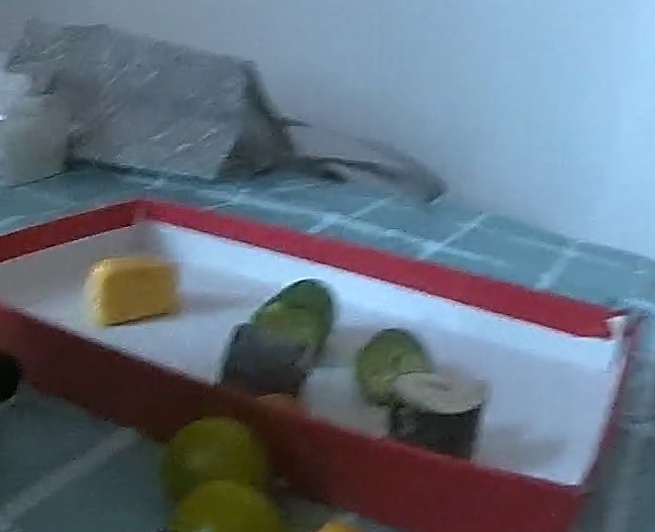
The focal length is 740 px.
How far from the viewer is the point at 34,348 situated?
0.29 metres

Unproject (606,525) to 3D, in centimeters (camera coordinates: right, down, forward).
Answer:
(10.0, 9.3, 24.8)

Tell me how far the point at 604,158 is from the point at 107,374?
0.69 m

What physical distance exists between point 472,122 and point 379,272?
0.50 metres

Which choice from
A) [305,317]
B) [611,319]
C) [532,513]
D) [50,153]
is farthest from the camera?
[50,153]

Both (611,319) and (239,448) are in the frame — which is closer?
(239,448)

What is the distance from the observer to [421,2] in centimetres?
87.1

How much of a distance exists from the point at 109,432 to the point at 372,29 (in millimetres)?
733

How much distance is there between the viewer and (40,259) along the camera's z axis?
1.333 feet

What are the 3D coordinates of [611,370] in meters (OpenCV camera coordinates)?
(0.145, 0.052, 0.364)

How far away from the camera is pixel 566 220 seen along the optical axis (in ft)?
2.78

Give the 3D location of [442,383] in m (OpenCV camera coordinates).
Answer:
(0.041, 0.042, 0.267)

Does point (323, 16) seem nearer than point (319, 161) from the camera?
No

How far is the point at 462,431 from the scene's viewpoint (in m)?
0.25

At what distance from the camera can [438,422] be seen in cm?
24.7

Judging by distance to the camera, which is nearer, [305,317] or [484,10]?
[305,317]

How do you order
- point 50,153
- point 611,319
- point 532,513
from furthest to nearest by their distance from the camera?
1. point 50,153
2. point 611,319
3. point 532,513

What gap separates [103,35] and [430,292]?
1.571 ft

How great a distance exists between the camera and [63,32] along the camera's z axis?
0.72 m

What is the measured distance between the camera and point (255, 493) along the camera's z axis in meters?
0.20

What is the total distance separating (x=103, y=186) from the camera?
656 millimetres

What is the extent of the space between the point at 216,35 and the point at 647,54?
0.56 meters

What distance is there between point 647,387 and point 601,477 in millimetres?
114
